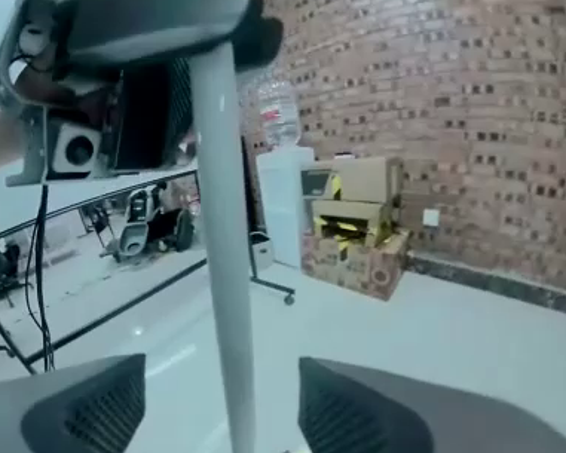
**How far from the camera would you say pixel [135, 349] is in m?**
roughly 0.92 m

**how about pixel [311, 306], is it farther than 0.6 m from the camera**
yep

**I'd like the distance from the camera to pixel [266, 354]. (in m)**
roughly 0.96 m

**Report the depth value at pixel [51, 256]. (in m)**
roughly 2.19 m

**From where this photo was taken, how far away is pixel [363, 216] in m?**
roughly 1.21 m

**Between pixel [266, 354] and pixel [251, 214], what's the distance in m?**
roughly 1.50 m

